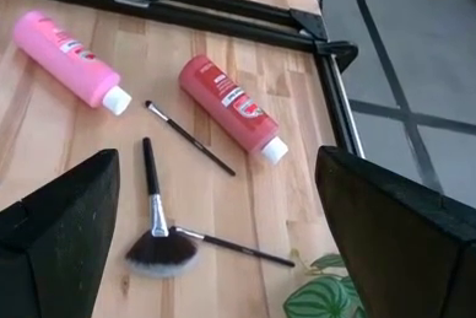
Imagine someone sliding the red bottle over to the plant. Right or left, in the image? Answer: Right
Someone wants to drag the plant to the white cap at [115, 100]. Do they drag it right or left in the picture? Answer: Left
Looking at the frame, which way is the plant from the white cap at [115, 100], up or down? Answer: Down
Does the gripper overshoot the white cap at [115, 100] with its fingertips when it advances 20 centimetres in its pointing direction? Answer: No
